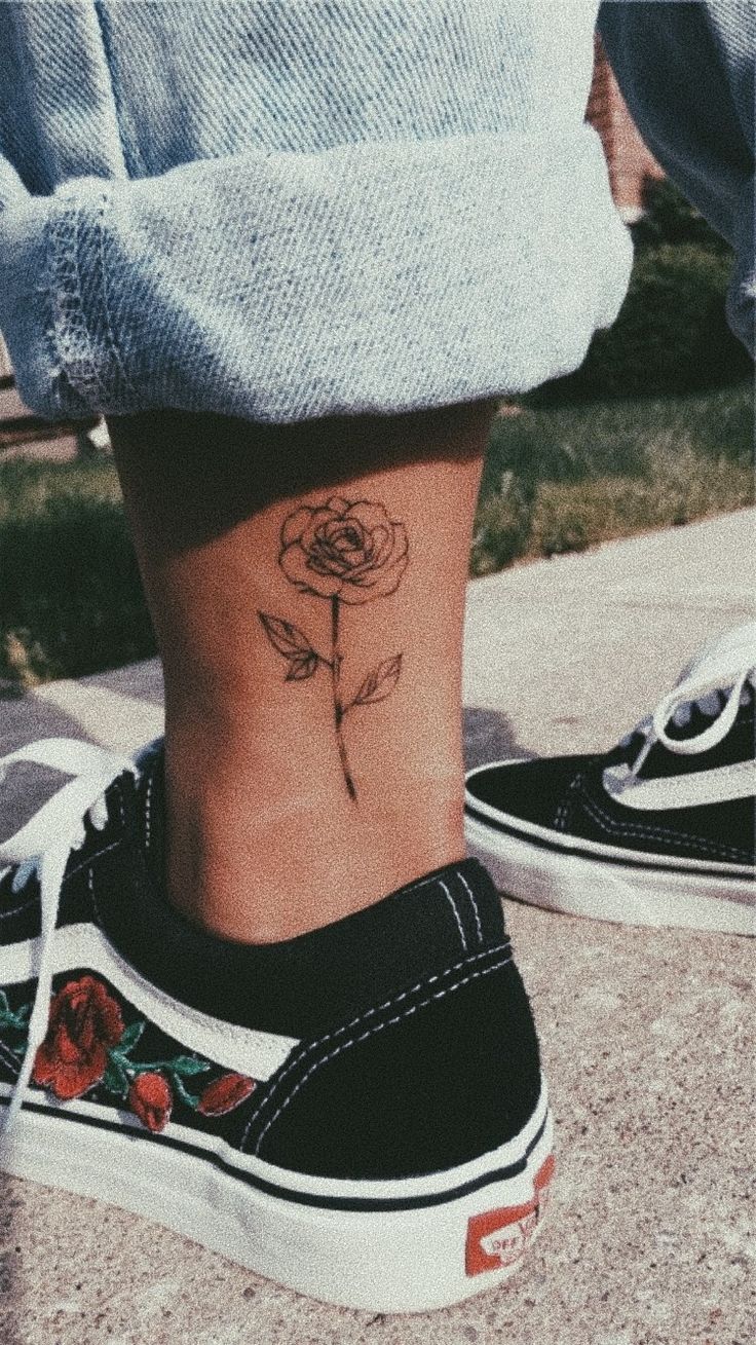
**Question:** What is the depth value of the spot at (213, 456), in centimeters?
**Answer:** Maybe 43 cm.

**Question:** How far back from the lens is the rose tattoo, in centimeters?
**Answer:** Roughly 45 cm.

**Question:** Find the distance between the spot at (213, 456) and the rose tattoo at (338, 575). [centimeters]
**Answer:** roughly 4 cm

**Question:** Next, the distance between the spot at (285, 815) and the spot at (225, 257). [centimeters]
**Answer:** ~14 cm

**Question:** The spot at (31, 231) is less than 60 cm from camera, true? Yes or no?
**Answer:** yes

**Question:** Let me know the depth of the spot at (285, 815). [centimeters]
**Answer:** Close to 46 cm.

**Question:** Depth reading at the spot at (225, 257), in centimeters?
**Answer:** Looks like 40 cm.

